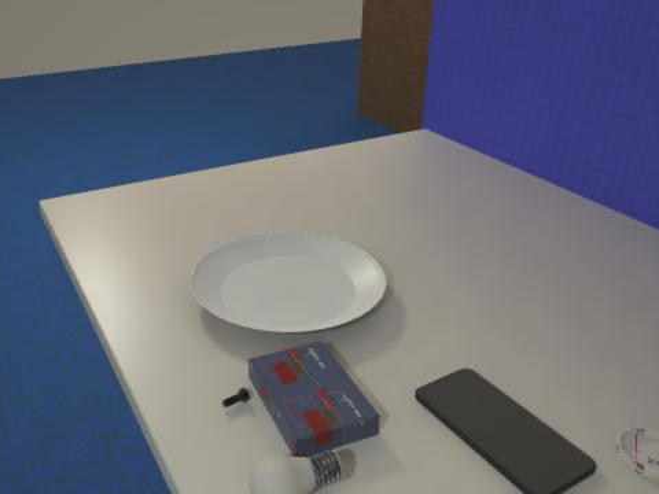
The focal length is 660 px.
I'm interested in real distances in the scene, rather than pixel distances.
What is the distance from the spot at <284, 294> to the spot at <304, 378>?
186 millimetres

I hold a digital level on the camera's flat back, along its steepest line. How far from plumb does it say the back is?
28°

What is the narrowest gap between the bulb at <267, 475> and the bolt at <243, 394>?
99 millimetres

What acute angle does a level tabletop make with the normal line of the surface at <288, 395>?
90°

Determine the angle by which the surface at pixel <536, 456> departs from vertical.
90°

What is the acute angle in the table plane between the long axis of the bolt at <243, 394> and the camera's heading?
50°

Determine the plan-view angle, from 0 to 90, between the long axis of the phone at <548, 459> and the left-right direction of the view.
56°

